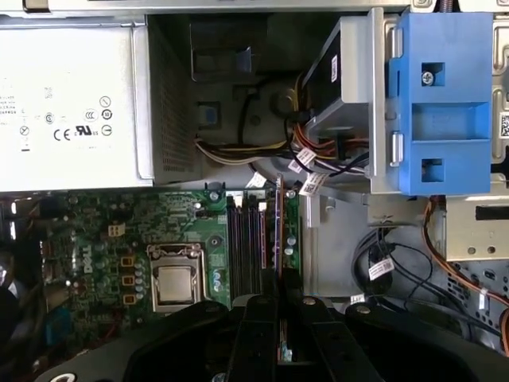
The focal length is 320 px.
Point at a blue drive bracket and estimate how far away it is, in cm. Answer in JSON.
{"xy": [441, 81], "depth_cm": 14.4}
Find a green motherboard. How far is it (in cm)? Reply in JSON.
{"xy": [137, 256], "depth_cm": 29.9}
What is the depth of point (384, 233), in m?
0.30
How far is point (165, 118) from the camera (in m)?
0.18
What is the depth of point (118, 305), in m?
0.30
